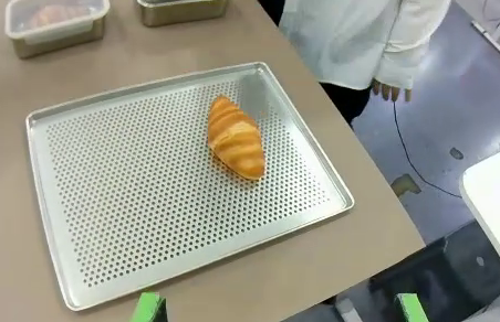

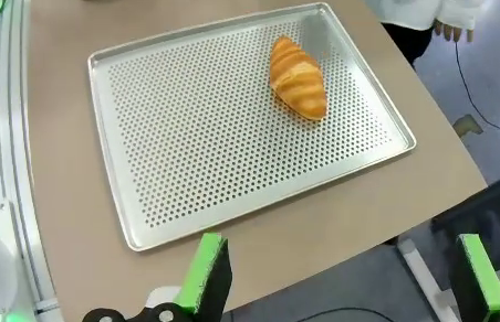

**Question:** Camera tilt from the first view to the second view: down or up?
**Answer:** Down.

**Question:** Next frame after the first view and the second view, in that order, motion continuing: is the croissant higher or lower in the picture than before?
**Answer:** Higher.

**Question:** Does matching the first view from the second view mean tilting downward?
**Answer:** No.

